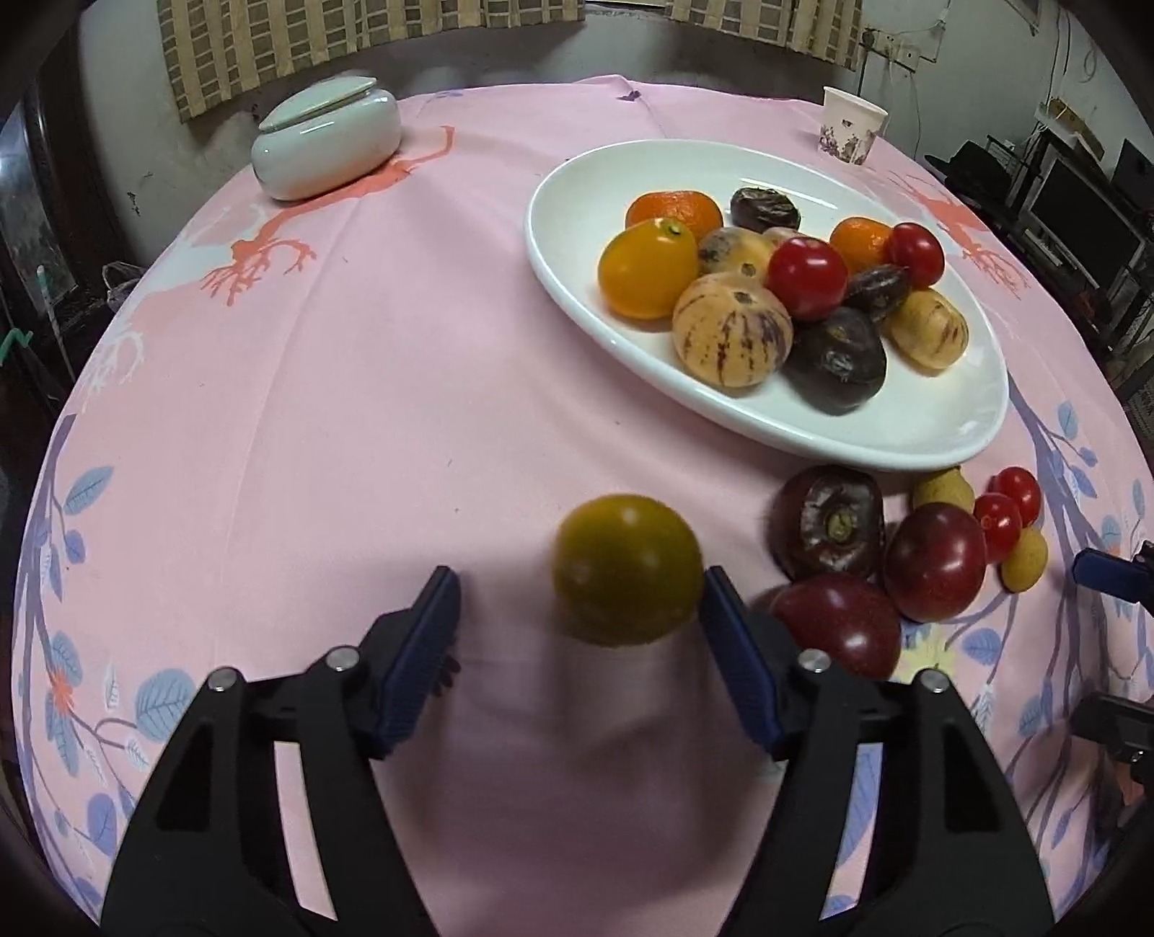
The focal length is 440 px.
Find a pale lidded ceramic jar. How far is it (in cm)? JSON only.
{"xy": [325, 138], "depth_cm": 23.1}
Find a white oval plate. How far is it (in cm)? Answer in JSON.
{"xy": [902, 440], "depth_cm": 14.5}
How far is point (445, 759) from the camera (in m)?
0.098
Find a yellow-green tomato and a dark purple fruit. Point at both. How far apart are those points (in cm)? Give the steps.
Yellow-green tomato: pixel (628, 570), depth: about 9.7 cm
Dark purple fruit: pixel (830, 523), depth: about 11.8 cm
Offset across the image: about 6.6 cm
Depth offset = 11.8 - 9.7 = 2.1 cm
Straight-line distance = sqrt(offset across the image^2 + depth offset^2) = sqrt(6.6^2 + 2.1^2) = 6.9 cm
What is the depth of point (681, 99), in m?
0.378
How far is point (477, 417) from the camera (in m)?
0.155
